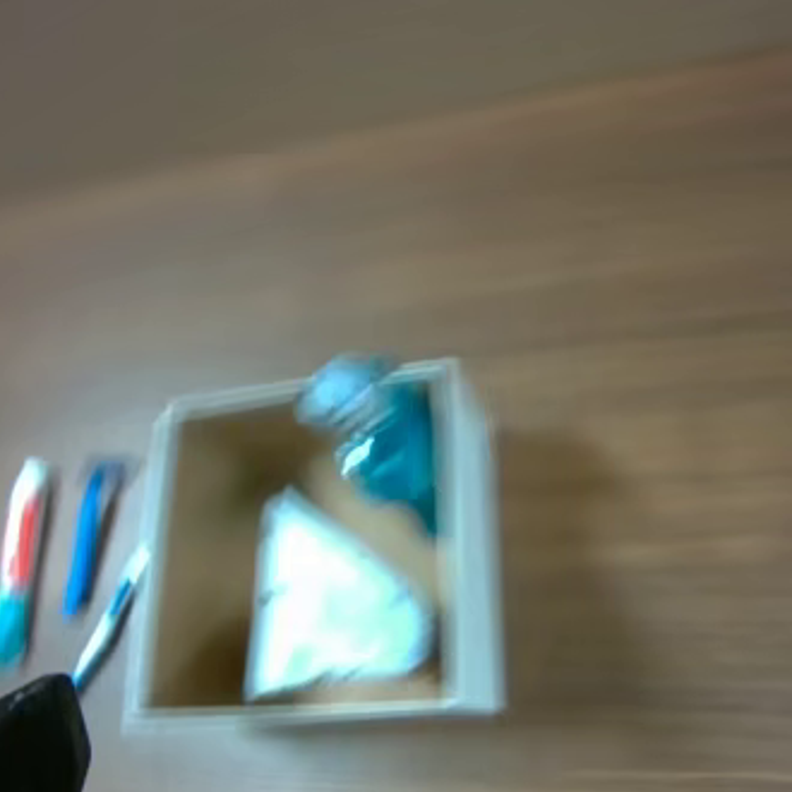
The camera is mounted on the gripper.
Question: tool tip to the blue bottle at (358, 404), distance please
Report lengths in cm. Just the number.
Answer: 28.4

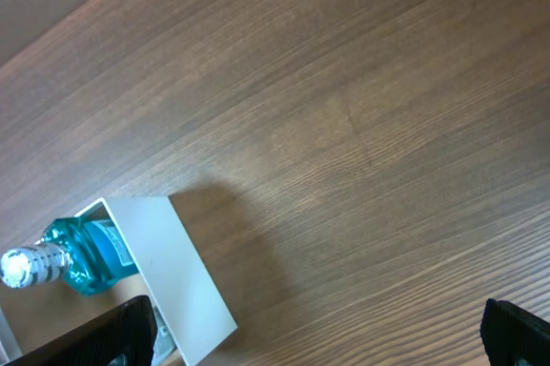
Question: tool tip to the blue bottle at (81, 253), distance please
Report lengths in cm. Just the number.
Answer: 30.4

